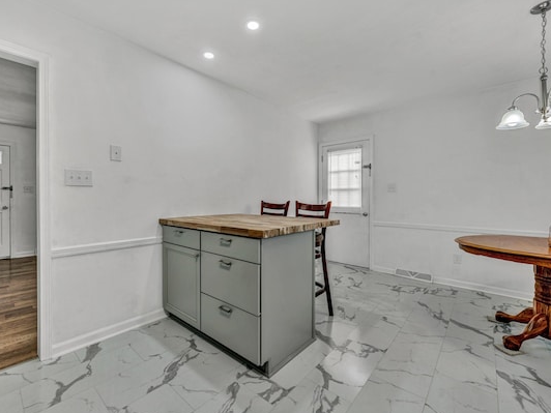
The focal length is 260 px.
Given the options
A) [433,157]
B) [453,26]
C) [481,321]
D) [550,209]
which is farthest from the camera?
[433,157]

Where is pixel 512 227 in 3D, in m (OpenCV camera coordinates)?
(2.57, 0.22, 3.02)

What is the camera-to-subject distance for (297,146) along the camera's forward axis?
4046 mm

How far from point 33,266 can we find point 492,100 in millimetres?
6491

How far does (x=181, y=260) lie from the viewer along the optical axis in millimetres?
2075

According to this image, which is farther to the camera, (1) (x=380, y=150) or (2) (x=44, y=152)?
(1) (x=380, y=150)

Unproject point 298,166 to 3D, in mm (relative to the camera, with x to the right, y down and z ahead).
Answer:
(342, -631, 4069)

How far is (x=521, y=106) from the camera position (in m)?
2.96

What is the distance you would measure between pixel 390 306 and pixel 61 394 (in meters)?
2.62

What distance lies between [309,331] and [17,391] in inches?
69.0

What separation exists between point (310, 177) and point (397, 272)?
73.7 inches

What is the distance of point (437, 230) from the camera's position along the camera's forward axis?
3443 mm

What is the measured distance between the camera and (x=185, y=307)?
6.74 feet

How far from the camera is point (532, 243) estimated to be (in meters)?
2.09

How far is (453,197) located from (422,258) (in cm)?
86

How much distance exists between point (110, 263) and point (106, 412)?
1.01 metres

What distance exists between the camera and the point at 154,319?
2.25m

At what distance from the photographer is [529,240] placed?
2.23 metres

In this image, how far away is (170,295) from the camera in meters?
2.23

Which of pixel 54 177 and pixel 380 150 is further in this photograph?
pixel 380 150

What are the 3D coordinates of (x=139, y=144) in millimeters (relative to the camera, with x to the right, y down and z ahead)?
(-1149, -523, 2132)

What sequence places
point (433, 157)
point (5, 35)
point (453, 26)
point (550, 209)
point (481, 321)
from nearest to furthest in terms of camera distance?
1. point (5, 35)
2. point (453, 26)
3. point (481, 321)
4. point (550, 209)
5. point (433, 157)

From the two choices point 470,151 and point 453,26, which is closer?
point 453,26
